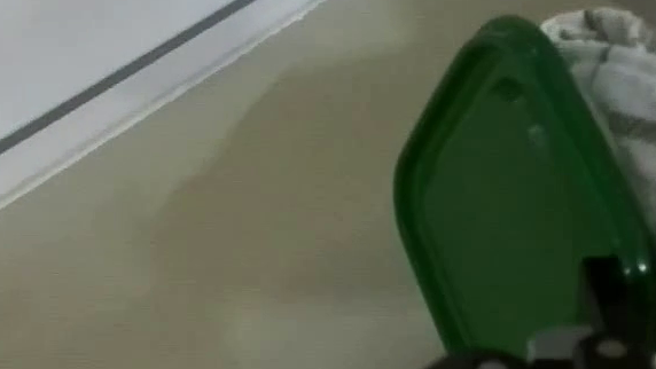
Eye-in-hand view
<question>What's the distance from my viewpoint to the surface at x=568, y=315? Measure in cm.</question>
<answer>Estimated at 17.9 cm.</answer>
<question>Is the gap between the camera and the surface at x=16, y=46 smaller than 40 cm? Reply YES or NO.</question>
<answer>NO.</answer>
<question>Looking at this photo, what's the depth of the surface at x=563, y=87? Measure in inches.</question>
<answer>Somewhere near 6.8 in.</answer>
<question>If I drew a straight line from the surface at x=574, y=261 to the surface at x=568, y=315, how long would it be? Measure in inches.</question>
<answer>About 0.5 in apart.</answer>
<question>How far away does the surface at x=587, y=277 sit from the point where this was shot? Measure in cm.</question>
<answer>Close to 15.0 cm.</answer>
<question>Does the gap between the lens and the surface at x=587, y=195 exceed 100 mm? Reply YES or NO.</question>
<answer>YES.</answer>
